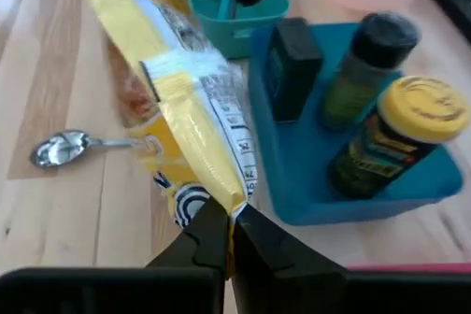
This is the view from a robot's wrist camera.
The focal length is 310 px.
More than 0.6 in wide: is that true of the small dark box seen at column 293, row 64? Yes
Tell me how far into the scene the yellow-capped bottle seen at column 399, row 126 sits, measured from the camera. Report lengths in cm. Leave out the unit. 18.7
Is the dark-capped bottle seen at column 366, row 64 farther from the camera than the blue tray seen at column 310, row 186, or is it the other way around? blue tray
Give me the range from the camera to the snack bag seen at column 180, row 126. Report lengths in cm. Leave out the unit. 9.9
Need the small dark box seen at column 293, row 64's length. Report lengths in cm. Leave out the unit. 9.3
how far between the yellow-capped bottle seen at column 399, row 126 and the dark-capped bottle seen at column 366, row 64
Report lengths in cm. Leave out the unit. 7.5
